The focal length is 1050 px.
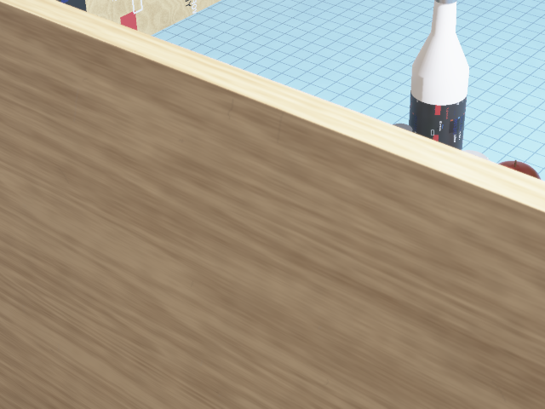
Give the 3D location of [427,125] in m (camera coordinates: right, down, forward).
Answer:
(0.209, -0.106, 1.415)

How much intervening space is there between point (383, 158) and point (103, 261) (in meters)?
0.260

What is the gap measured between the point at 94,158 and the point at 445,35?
32.68 inches

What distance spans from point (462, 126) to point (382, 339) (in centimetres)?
94.6

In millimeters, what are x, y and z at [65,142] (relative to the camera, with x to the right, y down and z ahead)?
(-124, -37, 633)

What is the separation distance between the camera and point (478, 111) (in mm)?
1675

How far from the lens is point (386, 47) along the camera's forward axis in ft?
6.129

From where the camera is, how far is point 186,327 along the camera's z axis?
0.642 m

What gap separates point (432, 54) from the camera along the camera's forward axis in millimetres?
1370

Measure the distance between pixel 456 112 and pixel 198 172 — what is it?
2.940 ft

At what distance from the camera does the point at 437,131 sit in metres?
1.416

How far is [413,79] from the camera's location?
1403 millimetres

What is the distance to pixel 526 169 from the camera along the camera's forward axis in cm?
139.9

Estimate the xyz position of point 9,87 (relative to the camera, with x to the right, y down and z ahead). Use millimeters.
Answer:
(-160, -71, 645)

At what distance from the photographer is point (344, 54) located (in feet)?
6.070

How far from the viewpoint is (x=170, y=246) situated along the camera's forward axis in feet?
2.007
